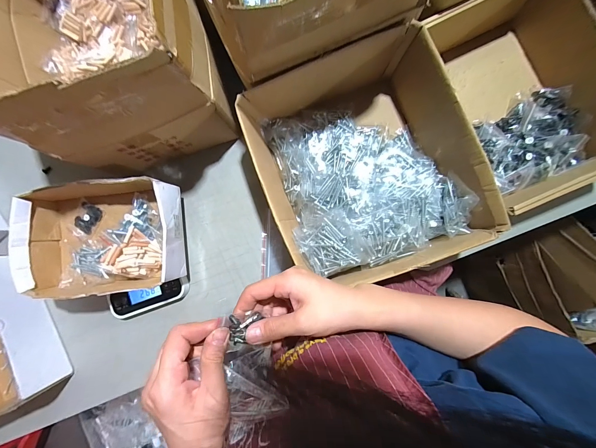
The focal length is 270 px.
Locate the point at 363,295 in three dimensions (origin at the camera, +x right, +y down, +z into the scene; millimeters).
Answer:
(68, 74, 280)

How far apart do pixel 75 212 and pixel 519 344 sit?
665mm

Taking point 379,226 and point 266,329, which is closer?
point 266,329

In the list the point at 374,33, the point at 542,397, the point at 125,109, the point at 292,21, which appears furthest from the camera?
the point at 374,33

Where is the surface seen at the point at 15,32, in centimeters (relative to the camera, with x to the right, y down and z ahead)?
(-42.4, -28.8, 40.3)

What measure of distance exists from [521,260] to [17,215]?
121.3 cm

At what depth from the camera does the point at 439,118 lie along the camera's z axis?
1.266 feet

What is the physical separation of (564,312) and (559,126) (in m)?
0.639

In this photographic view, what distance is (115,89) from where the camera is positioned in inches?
11.45

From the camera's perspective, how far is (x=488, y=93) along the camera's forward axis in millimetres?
458

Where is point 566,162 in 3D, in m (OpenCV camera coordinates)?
(0.425, -0.097, 0.425)

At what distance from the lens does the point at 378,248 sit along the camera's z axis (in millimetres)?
382

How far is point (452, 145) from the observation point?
379 mm

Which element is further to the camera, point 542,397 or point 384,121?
point 384,121

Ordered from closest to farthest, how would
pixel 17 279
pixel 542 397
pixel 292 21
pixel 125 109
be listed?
pixel 542 397 < pixel 292 21 < pixel 125 109 < pixel 17 279

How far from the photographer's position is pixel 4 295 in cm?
45.9

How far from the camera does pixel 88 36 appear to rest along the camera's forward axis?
1.523ft

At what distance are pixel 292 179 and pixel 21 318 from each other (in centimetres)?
53.2

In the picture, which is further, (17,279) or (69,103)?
(17,279)

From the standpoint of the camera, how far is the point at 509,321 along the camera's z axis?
0.952ft

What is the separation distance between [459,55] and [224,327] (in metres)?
0.566

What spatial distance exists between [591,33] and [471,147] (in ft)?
0.774

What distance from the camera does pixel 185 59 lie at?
0.308m
